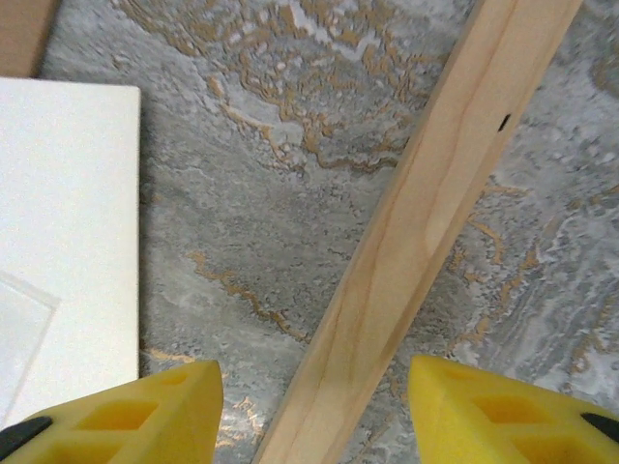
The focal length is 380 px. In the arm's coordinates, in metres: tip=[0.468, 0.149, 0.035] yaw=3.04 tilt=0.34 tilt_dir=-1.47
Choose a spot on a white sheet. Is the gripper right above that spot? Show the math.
White sheet: pixel (70, 135)
Spot straight below the gripper: (316, 363)
Offset right in the picture ≈ -0.067 m
Offset up in the picture ≈ 0.062 m
Picture right, in the arm's axes = (cos(yaw), sin(yaw)) = (cos(3.04), sin(3.04)) = (-0.995, 0.101)
Picture up, in the arm's axes = (-sin(yaw), cos(yaw)) = (-0.101, -0.995)
Move = offset right × picture right + offset up × picture up = -0.067 × (-0.995, 0.101) + 0.062 × (-0.101, -0.995) = (0.060, -0.068) m
Goal = tip + move = (0.468, 0.149) + (0.060, -0.068) = (0.528, 0.081) m
Distance to move = √(0.060² + (-0.068)²) = 0.091 m
Lined up (within 0.02 m)? 0.091 ≥ 0.02, so no
